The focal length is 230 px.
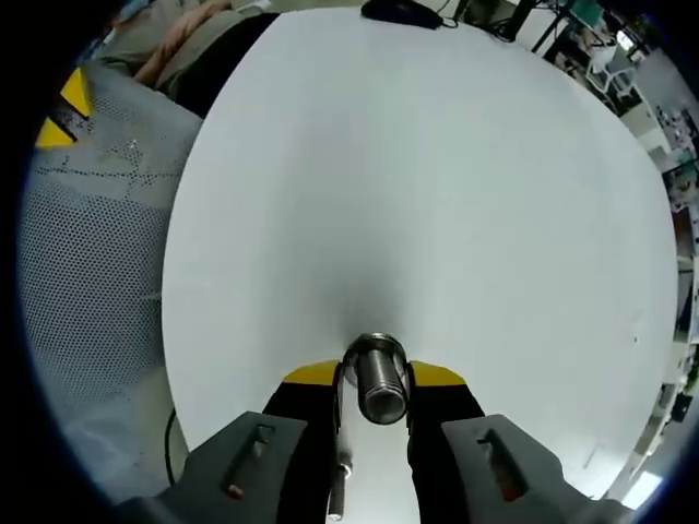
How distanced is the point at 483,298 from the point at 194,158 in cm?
26.6

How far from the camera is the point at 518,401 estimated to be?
0.457 ft

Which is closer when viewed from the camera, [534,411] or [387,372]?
[387,372]

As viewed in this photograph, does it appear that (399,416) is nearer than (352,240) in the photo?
Yes

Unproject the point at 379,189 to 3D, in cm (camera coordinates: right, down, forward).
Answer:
(0.9, -5.0, 15.2)

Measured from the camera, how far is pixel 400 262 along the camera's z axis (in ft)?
0.48

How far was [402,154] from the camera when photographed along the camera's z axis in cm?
15.6

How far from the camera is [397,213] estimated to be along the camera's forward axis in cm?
15.1

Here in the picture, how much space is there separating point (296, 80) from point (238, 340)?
0.758 feet

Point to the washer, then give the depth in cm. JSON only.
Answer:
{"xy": [378, 384], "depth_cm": 7.7}

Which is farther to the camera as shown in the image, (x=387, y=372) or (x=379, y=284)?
(x=379, y=284)

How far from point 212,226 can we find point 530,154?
0.936 ft

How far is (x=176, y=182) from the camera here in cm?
15.9

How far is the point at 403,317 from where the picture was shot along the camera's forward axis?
0.472ft

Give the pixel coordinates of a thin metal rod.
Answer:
[340, 480]

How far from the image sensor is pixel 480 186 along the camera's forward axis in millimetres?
156

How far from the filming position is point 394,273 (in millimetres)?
147

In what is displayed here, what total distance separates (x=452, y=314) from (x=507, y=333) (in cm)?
5.2

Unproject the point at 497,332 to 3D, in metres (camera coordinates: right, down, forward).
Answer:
(0.097, 0.052, 0.145)
